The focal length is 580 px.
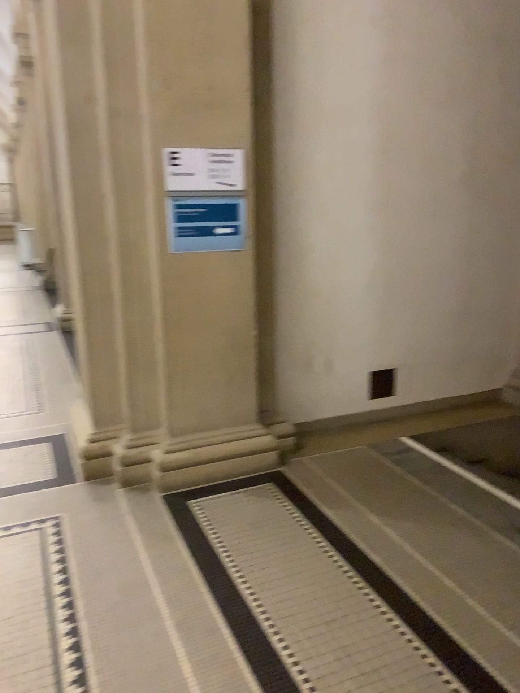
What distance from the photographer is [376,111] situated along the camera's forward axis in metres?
3.62

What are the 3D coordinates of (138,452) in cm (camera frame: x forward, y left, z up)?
(328, 70, -61)

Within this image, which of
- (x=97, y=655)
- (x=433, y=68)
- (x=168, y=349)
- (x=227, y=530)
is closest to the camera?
(x=97, y=655)

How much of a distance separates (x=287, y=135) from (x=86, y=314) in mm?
1572

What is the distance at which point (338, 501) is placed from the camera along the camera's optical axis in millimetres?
3033

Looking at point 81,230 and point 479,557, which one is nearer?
point 479,557

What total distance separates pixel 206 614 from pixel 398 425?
2314 millimetres

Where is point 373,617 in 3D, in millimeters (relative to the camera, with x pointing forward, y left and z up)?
(2182, -427, -1034)

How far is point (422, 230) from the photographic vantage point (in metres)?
3.95

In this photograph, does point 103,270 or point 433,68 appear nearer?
point 103,270

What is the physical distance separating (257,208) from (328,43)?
42.3 inches

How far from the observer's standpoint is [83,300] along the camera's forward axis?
10.7ft

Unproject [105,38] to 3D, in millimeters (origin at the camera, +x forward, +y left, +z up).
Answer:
(2881, 778, 1535)

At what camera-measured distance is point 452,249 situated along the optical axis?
13.4 feet

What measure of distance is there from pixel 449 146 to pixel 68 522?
3322mm

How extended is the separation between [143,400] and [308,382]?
1135 mm

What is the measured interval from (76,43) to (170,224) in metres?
1.04

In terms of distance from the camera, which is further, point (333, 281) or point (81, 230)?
point (333, 281)

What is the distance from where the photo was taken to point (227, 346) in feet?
10.7

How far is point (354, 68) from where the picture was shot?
3496 mm

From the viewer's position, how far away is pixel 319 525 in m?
2.81

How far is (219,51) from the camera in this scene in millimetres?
2875

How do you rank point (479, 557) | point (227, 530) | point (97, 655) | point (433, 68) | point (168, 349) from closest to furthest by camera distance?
point (97, 655) → point (479, 557) → point (227, 530) → point (168, 349) → point (433, 68)
